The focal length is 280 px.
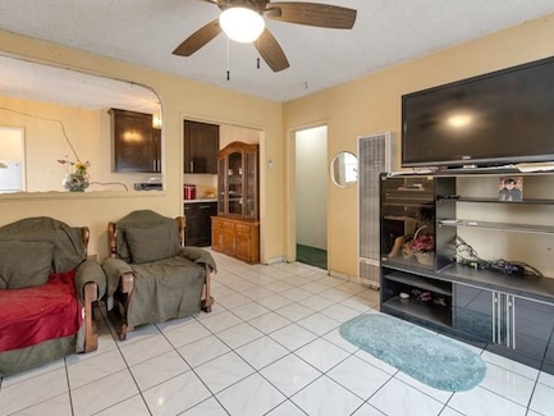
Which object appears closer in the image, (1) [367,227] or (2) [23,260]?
(2) [23,260]

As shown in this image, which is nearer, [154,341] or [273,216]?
[154,341]

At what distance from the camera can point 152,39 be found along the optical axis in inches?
102

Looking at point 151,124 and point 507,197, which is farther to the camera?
point 151,124

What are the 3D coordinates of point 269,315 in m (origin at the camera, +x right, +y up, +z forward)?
(-0.06, -1.04, 2.90)

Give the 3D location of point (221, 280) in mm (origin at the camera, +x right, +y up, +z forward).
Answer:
(-715, -950, 3930)

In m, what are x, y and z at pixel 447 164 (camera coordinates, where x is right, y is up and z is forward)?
(1.56, 0.41, 2.47)

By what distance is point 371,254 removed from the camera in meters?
3.48

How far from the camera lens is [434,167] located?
2630 millimetres

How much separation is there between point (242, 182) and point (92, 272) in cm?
274

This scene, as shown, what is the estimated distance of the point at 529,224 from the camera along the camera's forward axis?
225 centimetres

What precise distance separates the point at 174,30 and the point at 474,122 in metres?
2.71

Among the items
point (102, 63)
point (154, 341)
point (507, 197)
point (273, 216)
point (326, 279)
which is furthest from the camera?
point (273, 216)

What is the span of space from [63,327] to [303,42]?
3.05 m

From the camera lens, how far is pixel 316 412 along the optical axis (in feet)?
5.61

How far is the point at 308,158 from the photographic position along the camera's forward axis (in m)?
5.80

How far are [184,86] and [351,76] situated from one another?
2113 millimetres

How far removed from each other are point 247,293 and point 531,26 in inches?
148

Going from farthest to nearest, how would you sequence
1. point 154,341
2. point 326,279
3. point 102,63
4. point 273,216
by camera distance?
point 273,216 > point 326,279 > point 102,63 > point 154,341

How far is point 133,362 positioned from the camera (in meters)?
2.22

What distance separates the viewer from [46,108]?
115 inches

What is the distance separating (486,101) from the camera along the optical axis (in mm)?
2194

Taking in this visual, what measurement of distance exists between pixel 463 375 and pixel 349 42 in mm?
2849
